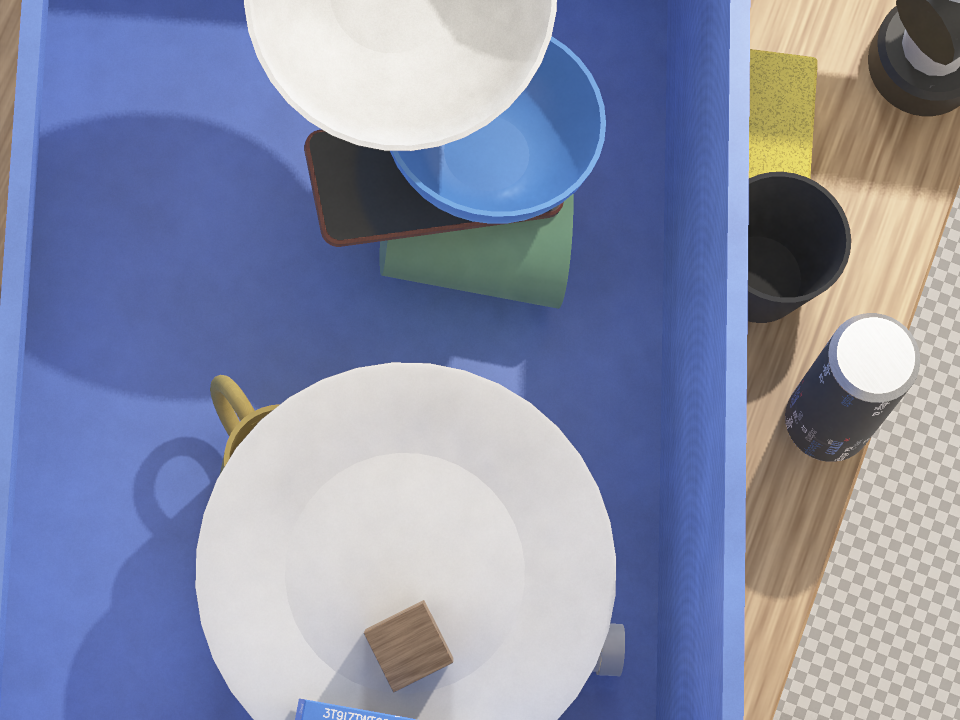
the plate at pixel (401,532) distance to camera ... 2.1 meters
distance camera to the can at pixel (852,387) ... 2.1 meters
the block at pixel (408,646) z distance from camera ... 2.1 meters
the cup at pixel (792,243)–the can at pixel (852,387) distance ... 0.2 meters
